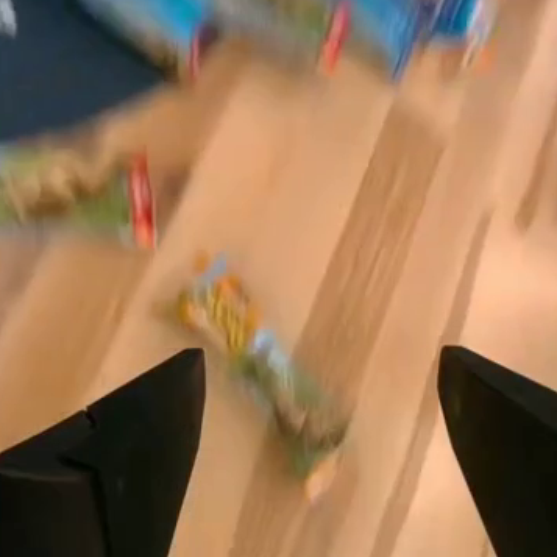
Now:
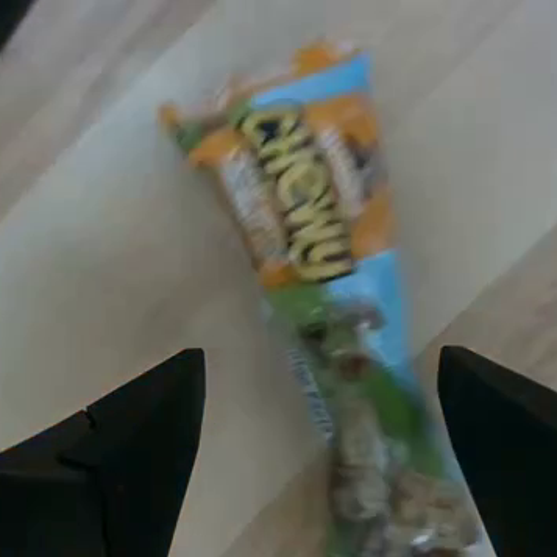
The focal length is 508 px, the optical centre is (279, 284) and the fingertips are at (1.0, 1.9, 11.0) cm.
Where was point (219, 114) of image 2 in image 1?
[180, 293]
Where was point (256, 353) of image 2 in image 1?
[225, 388]
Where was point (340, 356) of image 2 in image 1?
[262, 374]
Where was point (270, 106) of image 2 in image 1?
[199, 284]
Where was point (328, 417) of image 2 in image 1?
[266, 397]
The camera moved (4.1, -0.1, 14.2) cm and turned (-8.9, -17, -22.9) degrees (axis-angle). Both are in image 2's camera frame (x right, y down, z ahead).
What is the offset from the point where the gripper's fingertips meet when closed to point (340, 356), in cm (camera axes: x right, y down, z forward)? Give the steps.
In image 1: (262, 374)
Lens distortion: small
Without the rotation = (262, 374) rotated by (8.9, 17, 22.9) degrees = (392, 313)
Shift in x = 392 − 340 = 52 px
Pixels from centre = 392 − 279 = 113 px
Depth = (focal length × move right − pixels from centre × move ahead) / shift = (508 × 4.1 − 113 × 14.2) / 52 = (2082.8 − 1604.6) / 52 = 478.2 / 52 = 9.2 cm
Right of the camera = (x − centre x) × depth / focal length = (340 − 279) × 9.2 / 508 = 1.1 cm
Down from the camera = (y − centre y) × depth / focal length = (356 − 284) × 9.2 / 508 = 1.3 cm
Offset = (right, down, depth) − fingertips = (1.1, 1.3, 9.2) − (1.0, 1.9, 11.0) = (0.1, -0.6, -1.8) cm
If I closed now, would that point be between the fingertips? maybe
